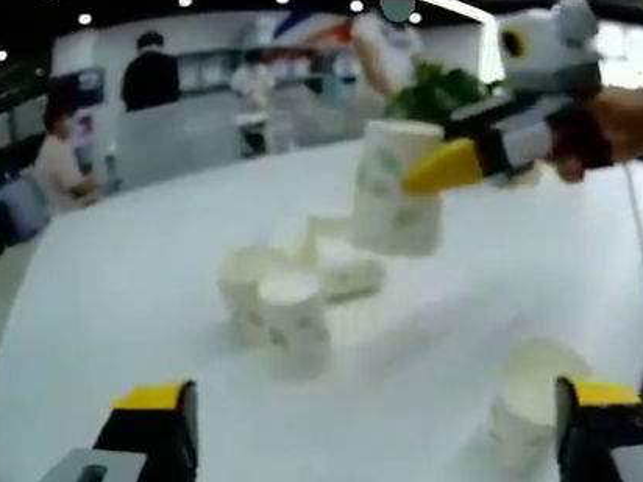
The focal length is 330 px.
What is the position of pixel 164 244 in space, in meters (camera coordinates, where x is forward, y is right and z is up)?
(0.580, -0.298, -0.006)

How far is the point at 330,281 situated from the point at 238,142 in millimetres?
943

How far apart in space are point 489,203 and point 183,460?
712mm

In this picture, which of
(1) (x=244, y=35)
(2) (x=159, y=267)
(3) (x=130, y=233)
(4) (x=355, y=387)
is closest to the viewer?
(4) (x=355, y=387)

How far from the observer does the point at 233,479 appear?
0.644 ft

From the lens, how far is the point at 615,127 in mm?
172

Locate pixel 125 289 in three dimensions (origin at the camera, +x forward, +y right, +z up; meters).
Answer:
(0.446, -0.305, -0.072)

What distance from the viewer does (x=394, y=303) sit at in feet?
1.243

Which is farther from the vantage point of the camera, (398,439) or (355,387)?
(355,387)

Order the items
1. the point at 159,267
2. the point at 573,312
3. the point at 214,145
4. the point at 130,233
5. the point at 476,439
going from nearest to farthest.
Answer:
the point at 476,439
the point at 573,312
the point at 159,267
the point at 130,233
the point at 214,145

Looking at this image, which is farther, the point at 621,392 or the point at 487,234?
the point at 487,234

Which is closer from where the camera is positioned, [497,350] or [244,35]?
[497,350]

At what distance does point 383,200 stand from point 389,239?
0.088ft

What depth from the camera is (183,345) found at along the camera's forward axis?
33.6 centimetres

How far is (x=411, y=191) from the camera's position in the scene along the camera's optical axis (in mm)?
195

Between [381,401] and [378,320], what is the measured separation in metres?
0.110

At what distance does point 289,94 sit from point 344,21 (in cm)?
345.0

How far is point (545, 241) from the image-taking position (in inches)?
18.70

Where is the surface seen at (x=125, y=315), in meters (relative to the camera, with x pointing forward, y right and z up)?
(0.385, -0.268, -0.098)

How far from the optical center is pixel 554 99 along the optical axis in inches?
6.74

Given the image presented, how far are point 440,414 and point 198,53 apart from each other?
524.3 centimetres

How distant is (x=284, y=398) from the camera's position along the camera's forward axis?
269 millimetres

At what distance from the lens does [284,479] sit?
0.196 metres
